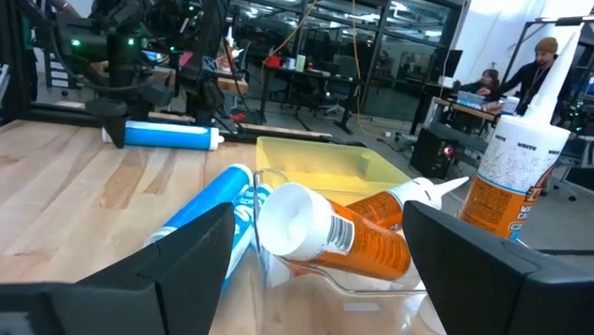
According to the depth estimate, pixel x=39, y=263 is 28.8 centimetres from the camera.
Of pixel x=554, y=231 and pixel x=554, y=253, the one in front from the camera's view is pixel x=554, y=253.
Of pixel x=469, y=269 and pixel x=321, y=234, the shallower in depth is pixel x=469, y=269.
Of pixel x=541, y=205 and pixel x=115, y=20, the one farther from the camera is pixel x=541, y=205.
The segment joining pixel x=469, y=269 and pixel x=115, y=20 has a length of 59.8 centimetres.
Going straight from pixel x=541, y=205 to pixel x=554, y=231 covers 69.4 centimetres.
